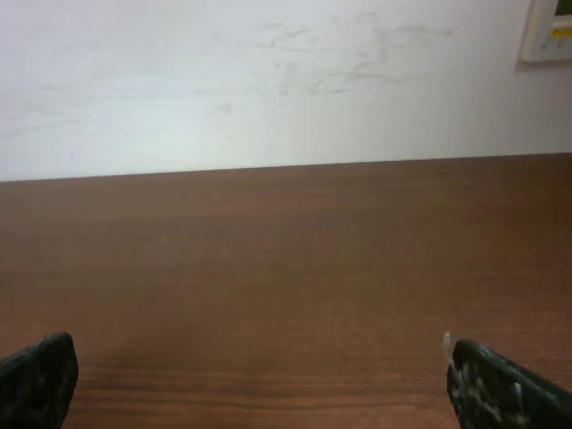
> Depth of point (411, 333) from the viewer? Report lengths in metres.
0.320 m
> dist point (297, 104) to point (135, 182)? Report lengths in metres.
0.282 m
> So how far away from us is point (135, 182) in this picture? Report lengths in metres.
0.603 m
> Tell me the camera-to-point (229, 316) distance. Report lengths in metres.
0.342 m
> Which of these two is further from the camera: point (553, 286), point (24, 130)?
Point (24, 130)
